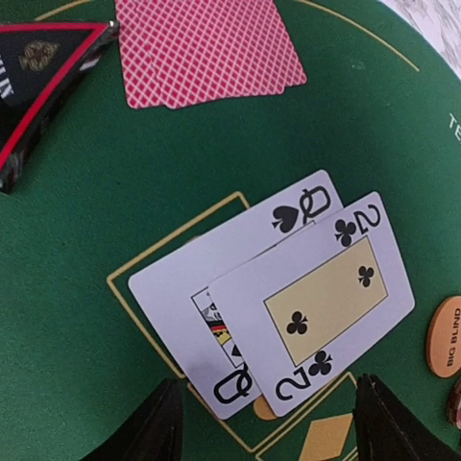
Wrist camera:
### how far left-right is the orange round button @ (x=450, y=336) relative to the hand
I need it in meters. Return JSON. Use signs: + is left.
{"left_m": -0.105}

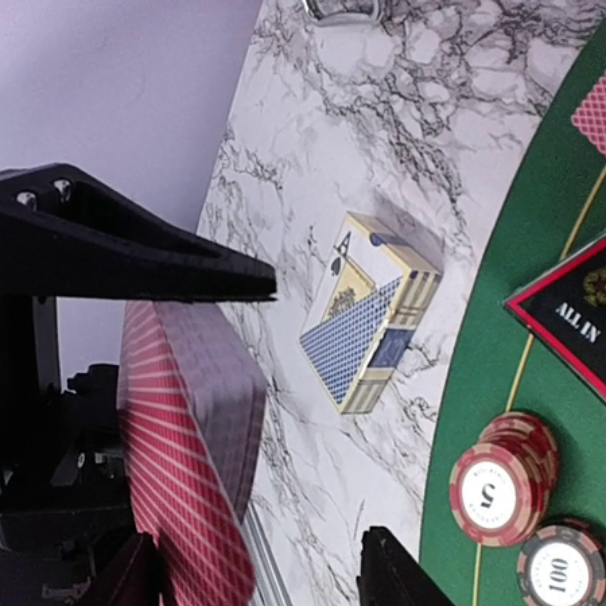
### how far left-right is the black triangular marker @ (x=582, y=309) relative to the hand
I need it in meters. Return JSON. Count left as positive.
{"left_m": -0.108}

